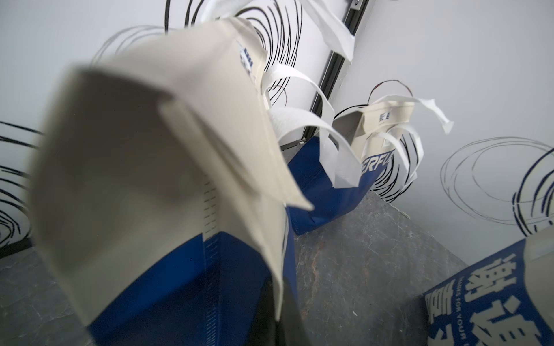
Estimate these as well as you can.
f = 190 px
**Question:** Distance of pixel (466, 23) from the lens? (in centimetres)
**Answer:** 40.7 cm

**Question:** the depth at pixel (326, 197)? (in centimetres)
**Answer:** 33.2 cm

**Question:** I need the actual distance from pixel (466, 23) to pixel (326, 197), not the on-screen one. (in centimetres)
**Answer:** 46.8 cm

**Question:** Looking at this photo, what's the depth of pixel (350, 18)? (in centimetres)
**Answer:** 52.6 cm

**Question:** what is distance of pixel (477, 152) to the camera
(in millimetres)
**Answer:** 451 mm

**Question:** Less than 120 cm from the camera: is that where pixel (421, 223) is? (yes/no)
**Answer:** yes

